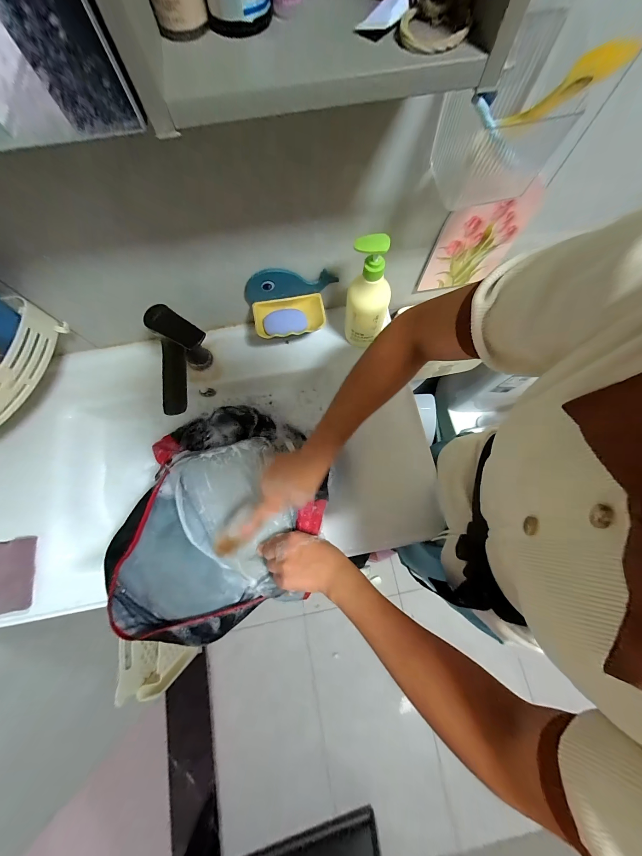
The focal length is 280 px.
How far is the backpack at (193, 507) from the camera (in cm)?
49.3
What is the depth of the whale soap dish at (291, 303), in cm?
48.9
